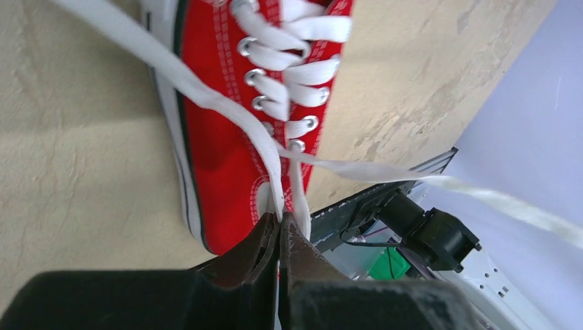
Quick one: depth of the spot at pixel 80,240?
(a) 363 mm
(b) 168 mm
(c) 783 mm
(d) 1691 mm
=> b
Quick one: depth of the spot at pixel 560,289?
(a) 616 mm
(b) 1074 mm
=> a
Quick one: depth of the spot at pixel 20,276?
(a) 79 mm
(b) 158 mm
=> b
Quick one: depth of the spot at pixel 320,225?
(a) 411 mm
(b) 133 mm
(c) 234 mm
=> a
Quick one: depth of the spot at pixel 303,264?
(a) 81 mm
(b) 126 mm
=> a
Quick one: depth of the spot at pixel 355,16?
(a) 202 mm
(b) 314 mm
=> a
